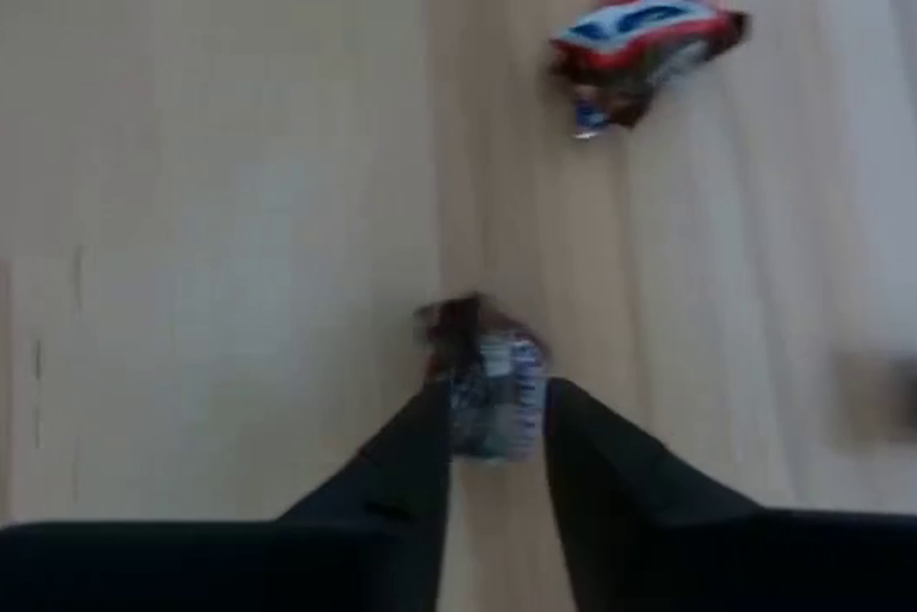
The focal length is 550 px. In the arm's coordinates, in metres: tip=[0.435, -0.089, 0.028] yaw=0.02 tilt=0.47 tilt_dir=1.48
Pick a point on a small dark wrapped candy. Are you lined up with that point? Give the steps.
Small dark wrapped candy: pixel (489, 390)
Going straight down, the gripper lands at: (478, 401)
Offset right in the image ≈ 0.003 m
Offset up in the image ≈ 0.003 m
Image right, in the arm's axes = (cos(yaw), sin(yaw)) = (cos(0.02), sin(0.02)) = (1.000, 0.020)
Image up, in the arm's axes = (-sin(yaw), cos(yaw)) = (-0.020, 1.000)
Move = offset right · image right + offset up · image up = 0.003 · (1.000, 0.020) + 0.003 · (-0.020, 1.000) = (0.003, 0.003) m
New position = tip + move = (0.435, -0.089) + (0.003, 0.003) = (0.438, -0.086) m
Distance to move = √(0.003² + 0.003²) = 0.004 m
Lined up (within 0.02 m)? 0.004 < 0.02, so yes
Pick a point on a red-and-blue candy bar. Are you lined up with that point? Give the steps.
Red-and-blue candy bar: pixel (642, 41)
Going straight down, the gripper lands at: (478, 401)
Offset right in the image ≈ 0.040 m
Offset up in the image ≈ 0.084 m
Image right, in the arm's axes = (cos(yaw), sin(yaw)) = (cos(0.02), sin(0.02)) = (1.000, 0.020)
Image up, in the arm's axes = (-sin(yaw), cos(yaw)) = (-0.020, 1.000)
Move = offset right · image right + offset up · image up = 0.040 · (1.000, 0.020) + 0.084 · (-0.020, 1.000) = (0.038, 0.085) m
New position = tip + move = (0.435, -0.089) + (0.038, 0.085) = (0.473, -0.004) m
Distance to move = √(0.038² + 0.085²) = 0.093 m
Lined up (within 0.02 m)? 0.093 ≥ 0.02, so no
